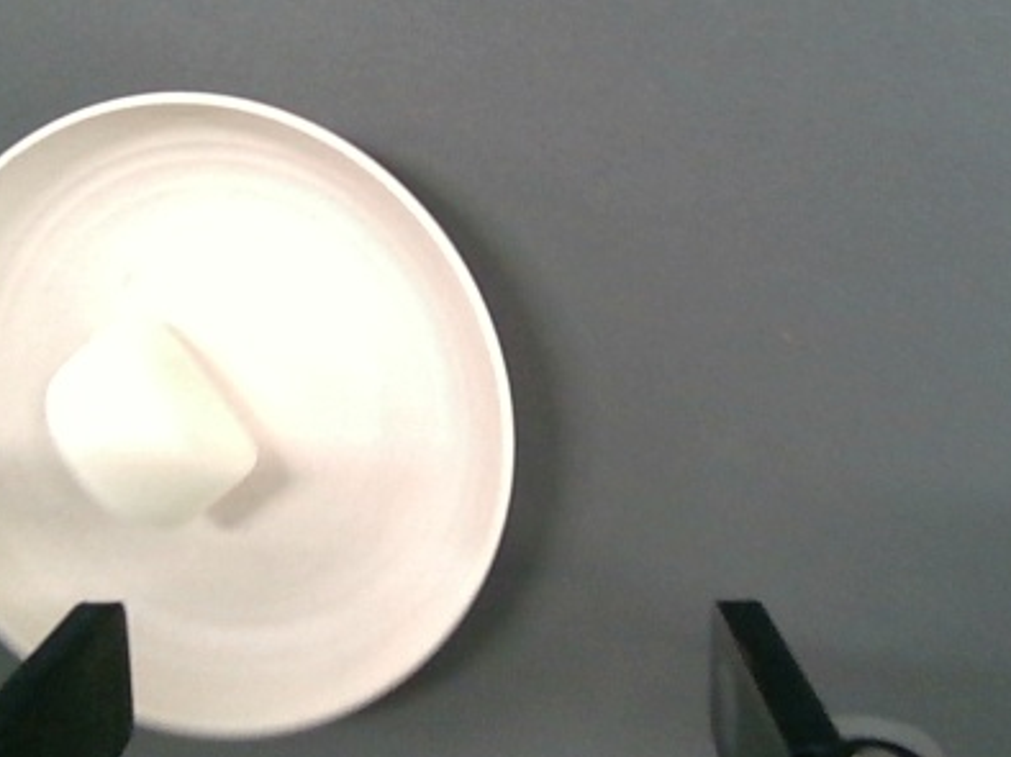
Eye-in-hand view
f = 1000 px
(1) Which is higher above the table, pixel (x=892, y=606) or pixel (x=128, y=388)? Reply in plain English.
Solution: Pixel (x=128, y=388) is higher.
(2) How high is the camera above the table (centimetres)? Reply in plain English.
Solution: It's 29.8 cm up.
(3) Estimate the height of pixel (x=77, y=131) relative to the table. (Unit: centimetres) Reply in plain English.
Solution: It's 2.3 cm up.
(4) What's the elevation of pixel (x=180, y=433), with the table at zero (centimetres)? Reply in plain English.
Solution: Its height is 3.1 cm.
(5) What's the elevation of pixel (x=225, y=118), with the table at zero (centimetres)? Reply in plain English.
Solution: Its height is 1.8 cm.
